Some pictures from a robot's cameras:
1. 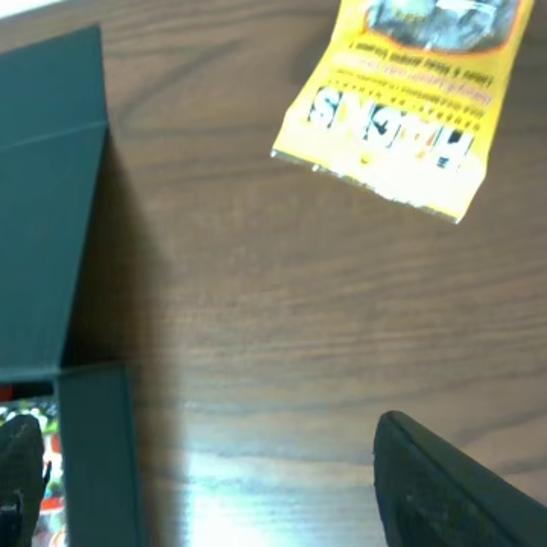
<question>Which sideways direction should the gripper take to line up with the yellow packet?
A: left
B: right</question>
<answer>B</answer>
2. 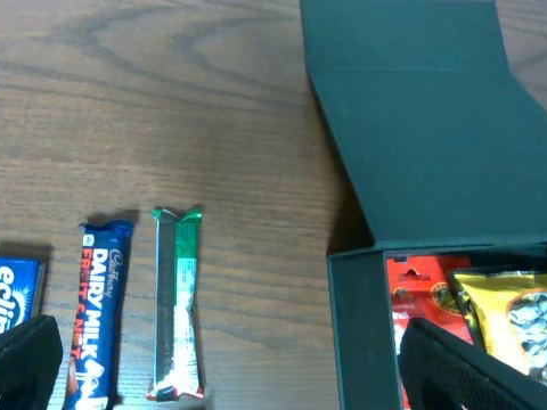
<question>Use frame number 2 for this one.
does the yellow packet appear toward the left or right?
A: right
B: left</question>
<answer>A</answer>
